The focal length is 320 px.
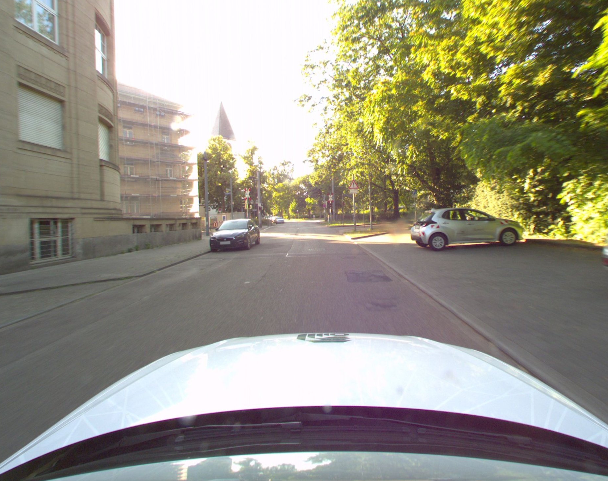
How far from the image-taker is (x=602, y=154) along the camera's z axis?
779cm

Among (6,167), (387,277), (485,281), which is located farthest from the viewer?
(6,167)

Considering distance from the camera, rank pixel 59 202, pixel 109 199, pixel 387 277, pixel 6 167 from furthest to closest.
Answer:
pixel 109 199
pixel 59 202
pixel 6 167
pixel 387 277

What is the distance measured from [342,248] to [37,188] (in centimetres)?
1107

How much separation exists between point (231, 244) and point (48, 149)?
7.13 m

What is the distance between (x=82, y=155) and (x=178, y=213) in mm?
27149

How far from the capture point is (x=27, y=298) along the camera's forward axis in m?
7.22

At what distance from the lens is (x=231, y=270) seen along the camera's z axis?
943cm

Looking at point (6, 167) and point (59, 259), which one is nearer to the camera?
point (6, 167)

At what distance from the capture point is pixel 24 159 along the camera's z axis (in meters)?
10.2

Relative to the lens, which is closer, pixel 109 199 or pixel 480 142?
pixel 480 142

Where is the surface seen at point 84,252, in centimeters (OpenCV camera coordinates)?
(-804, 40, 1227)

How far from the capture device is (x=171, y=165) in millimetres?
39078

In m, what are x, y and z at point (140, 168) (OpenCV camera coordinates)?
(-17.76, -7.87, 35.23)

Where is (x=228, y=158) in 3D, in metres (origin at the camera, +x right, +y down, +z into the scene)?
(-14.23, -15.45, 60.09)

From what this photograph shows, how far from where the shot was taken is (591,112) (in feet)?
24.8

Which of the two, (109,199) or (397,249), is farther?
(109,199)

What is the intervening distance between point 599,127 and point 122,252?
55.5ft

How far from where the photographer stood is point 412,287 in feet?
21.5

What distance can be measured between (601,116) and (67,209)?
16.4 m

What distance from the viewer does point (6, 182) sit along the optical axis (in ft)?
31.2

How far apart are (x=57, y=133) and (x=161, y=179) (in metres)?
26.7

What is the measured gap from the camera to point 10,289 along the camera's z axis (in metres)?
7.71
